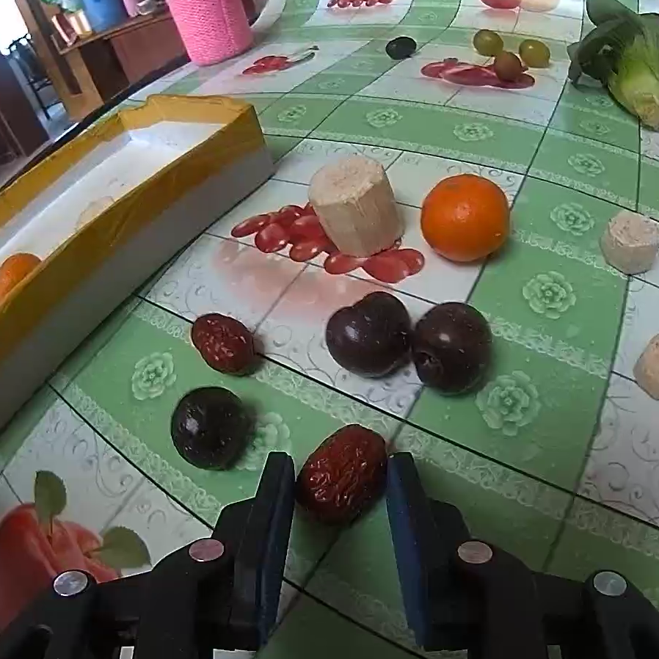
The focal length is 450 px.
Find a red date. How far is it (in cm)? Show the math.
Location: (340, 474)
Edges: (313, 514), (379, 434)
Apparent size = √((379 - 313)² + (514 - 434)²) = 104 px
Actual size ≈ 2.9 cm
Distance from the camera = focal length × actual size / apparent size = 450 × 2.9 / 104 = 12.5 cm
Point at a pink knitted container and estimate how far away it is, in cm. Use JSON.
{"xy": [210, 17], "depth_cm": 37.1}
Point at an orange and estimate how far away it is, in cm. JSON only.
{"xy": [465, 217], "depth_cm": 15.1}
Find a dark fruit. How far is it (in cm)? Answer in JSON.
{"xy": [401, 48], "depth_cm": 31.4}
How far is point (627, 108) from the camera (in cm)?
21.9
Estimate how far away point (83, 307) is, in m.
0.178
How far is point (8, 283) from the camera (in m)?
0.193
